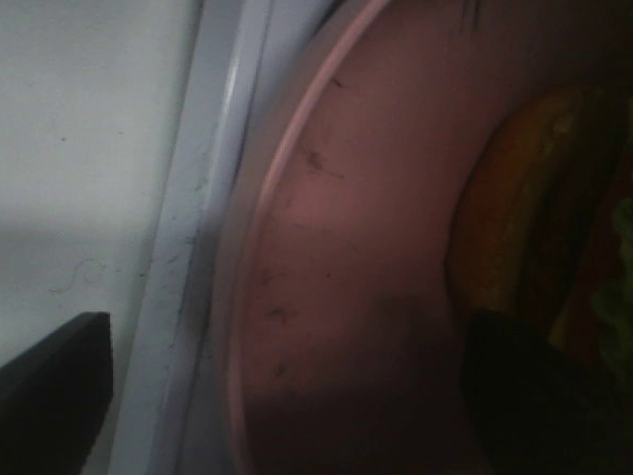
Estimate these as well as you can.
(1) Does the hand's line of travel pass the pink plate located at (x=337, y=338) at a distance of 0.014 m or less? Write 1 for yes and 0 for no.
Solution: 0
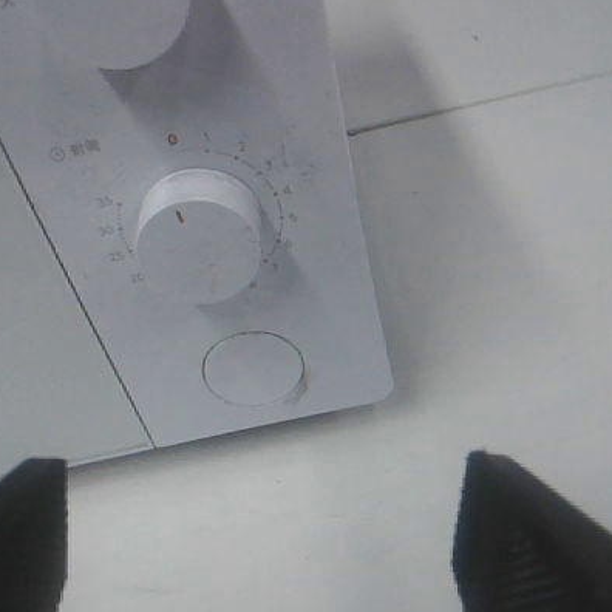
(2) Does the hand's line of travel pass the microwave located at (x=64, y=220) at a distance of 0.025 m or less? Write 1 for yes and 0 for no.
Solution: 0
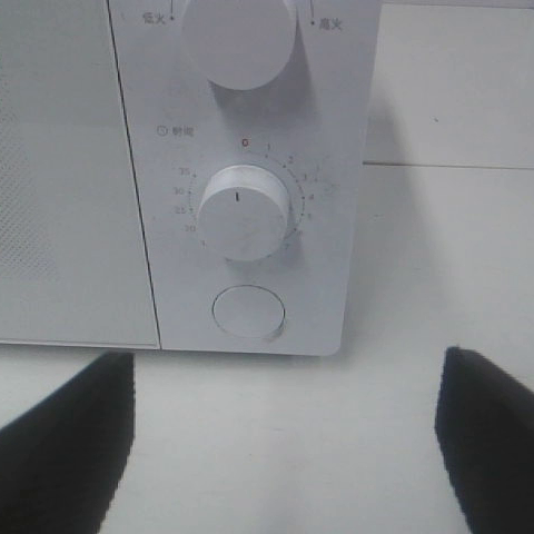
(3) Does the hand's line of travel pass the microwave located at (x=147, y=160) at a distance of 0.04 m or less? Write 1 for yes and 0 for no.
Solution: 0
